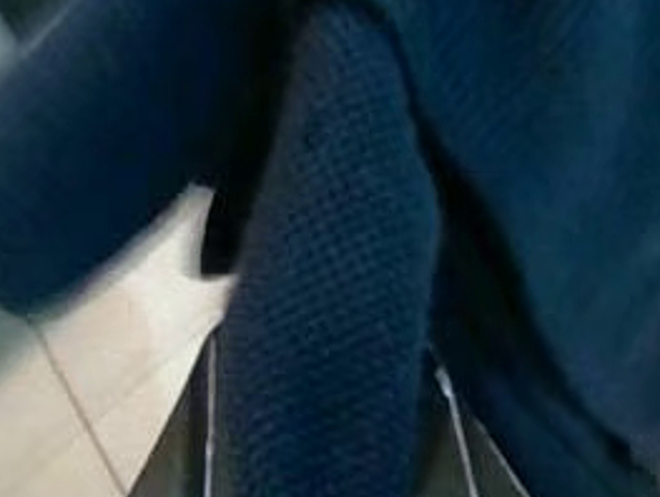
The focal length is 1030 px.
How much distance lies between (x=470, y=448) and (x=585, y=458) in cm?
4.1

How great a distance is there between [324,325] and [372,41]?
0.068 ft

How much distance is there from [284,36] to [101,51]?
0.048 feet

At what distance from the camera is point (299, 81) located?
0.245 feet

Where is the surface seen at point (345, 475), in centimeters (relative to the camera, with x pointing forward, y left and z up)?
(6.9, -0.1, -1.5)

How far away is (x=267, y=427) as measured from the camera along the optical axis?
7.0 cm

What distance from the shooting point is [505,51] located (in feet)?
0.272

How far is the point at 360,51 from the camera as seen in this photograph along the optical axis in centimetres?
7.3

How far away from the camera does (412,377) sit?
0.073m

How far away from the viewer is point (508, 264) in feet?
0.308

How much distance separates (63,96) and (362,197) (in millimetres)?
28

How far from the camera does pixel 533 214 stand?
9.3 centimetres

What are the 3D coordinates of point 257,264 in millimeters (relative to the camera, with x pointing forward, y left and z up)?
(74, 5, -1)

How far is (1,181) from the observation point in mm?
86

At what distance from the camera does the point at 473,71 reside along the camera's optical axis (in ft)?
0.267

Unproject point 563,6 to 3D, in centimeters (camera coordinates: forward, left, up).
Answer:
(8.3, -1.9, 2.0)

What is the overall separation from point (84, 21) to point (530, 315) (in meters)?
0.050
